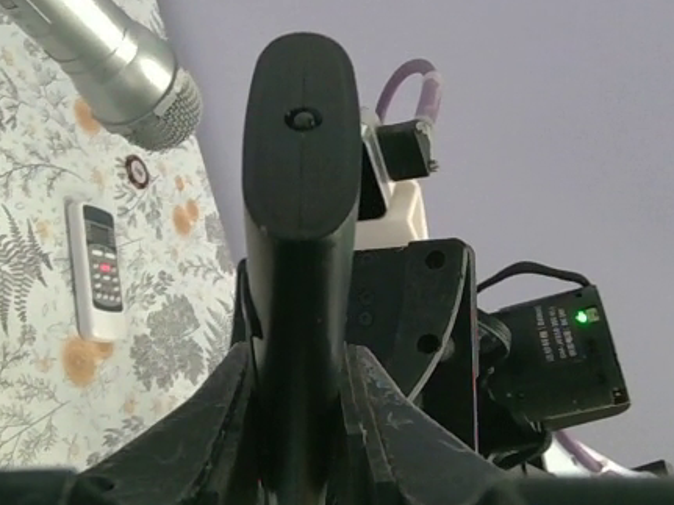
### Depth comparison between the spot at (319, 247) and the spot at (570, 236): which is farther?
the spot at (570, 236)

### Depth comparison between the spot at (207, 211) and the spot at (113, 5): which is farther?
the spot at (207, 211)

### Quick sanity check: the spot at (458, 3) more than 110 centimeters out from the camera? Return a boolean.
false

### Can you tell how far the spot at (630, 144) is from the camera in cm? Roughly is fine.
approx. 82 centimeters

### From this vantage point, how far off is the spot at (491, 49) in cm? Roughly is fine.
approx. 85 centimeters

